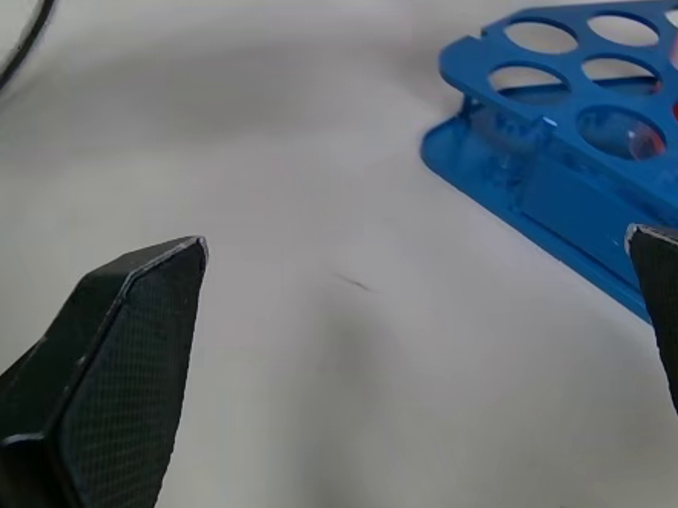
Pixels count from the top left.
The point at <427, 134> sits 24.2 cm from the camera.
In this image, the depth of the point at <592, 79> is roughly 22.1 cm.
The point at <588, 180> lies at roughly 18.0 cm from the camera.
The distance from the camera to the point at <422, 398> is 16.5 cm.
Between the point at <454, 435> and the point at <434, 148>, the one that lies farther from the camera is the point at <434, 148>.
